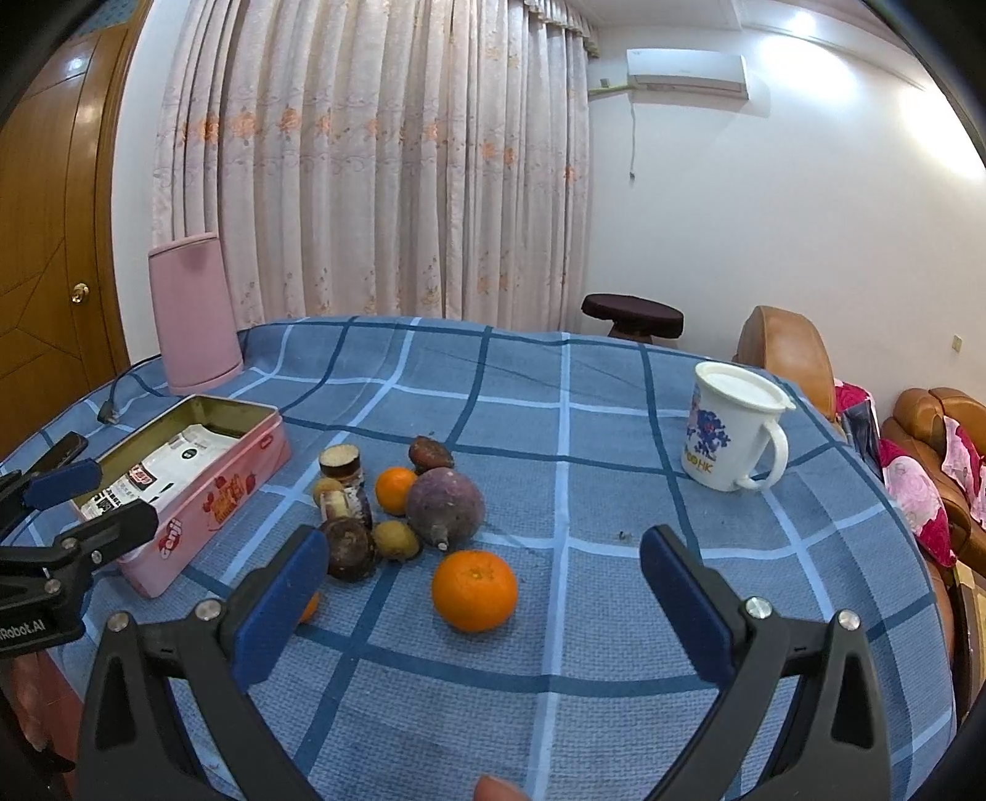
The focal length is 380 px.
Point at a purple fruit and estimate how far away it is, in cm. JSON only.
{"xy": [447, 510], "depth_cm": 21.9}
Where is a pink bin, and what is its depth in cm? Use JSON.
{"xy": [193, 307], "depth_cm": 39.5}
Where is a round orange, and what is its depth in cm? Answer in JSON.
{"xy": [474, 588], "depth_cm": 17.6}
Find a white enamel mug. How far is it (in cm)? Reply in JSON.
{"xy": [737, 407], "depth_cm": 25.4}
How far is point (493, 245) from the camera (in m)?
1.74
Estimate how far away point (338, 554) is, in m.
0.20
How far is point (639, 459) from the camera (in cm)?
33.8
